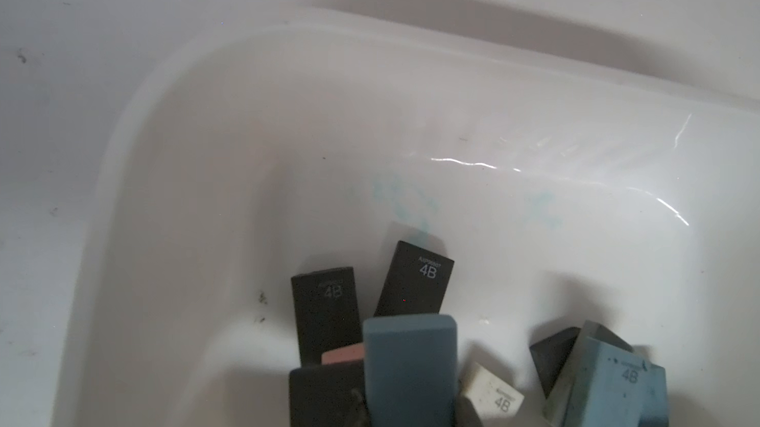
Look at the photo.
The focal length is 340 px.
My fingers vs the dark eraser at (418, 276): how far apart, left to right?
0.4 centimeters to the right
My fingers vs the blue eraser at (411, 344): how far apart, left to right?
0.1 centimeters to the right
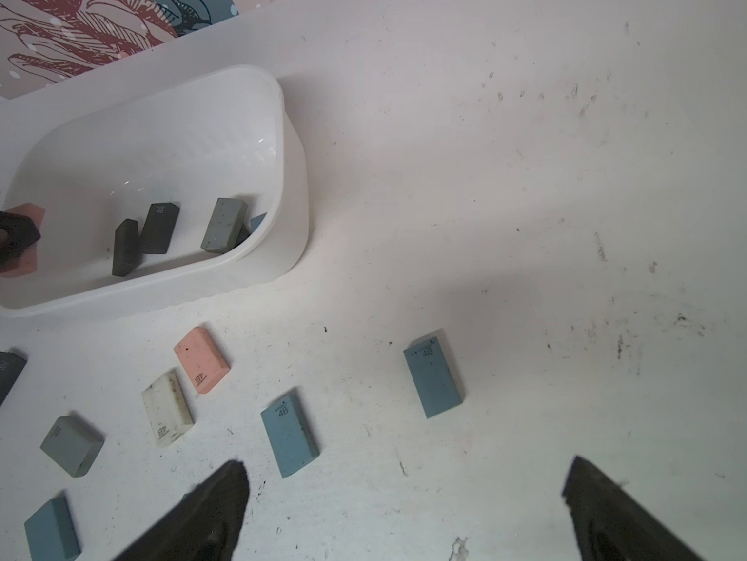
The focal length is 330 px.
My fingers vs the blue-grey rectangular rubber eraser at (437, 389): how far apart, left to right?
2.0 centimeters to the right
My fingers vs the black eraser at (164, 212): how far apart, left to right?
(A) 22.5 centimeters to the left (B) 22.5 centimeters to the right
A
